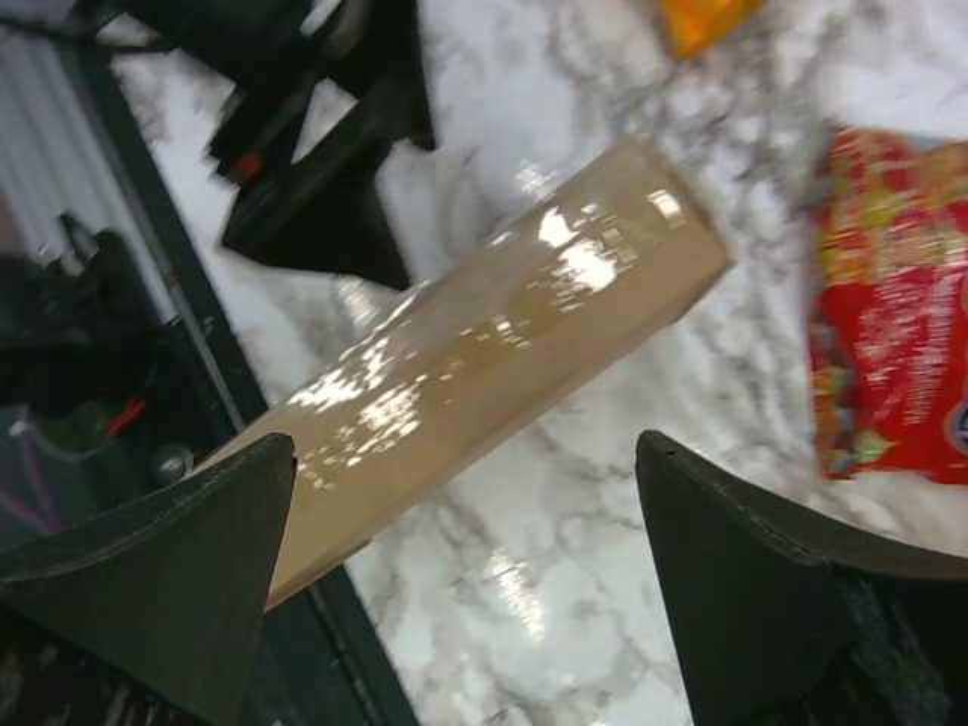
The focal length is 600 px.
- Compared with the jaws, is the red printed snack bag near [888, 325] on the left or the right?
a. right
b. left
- a.
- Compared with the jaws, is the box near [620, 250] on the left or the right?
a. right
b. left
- a.
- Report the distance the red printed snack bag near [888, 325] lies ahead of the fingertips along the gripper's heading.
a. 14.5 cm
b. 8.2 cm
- a.
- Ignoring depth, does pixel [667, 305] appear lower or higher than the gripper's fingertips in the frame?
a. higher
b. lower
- a.
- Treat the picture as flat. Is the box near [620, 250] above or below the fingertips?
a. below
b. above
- b.
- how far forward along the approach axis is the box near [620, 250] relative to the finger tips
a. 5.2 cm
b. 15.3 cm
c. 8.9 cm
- c.
